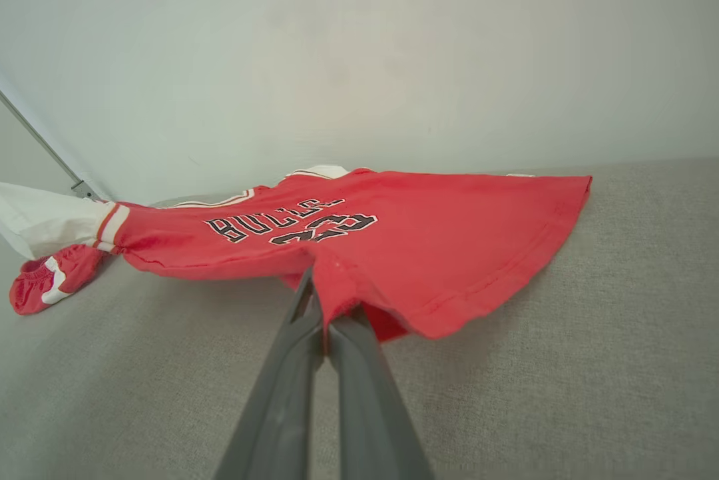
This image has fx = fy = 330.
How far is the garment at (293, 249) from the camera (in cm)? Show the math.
Real span: about 40.6 cm
Edge pixels: (13, 239), (549, 260)
Span in pixels = sqrt((549 - 13)^2 + (260 - 239)^2) = 536 px
Depth = focal length * real span / span in pixels = 330 * 40.6 / 536 = 25.0 cm
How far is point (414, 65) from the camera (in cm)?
44.1
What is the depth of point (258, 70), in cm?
54.4
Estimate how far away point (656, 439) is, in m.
0.142
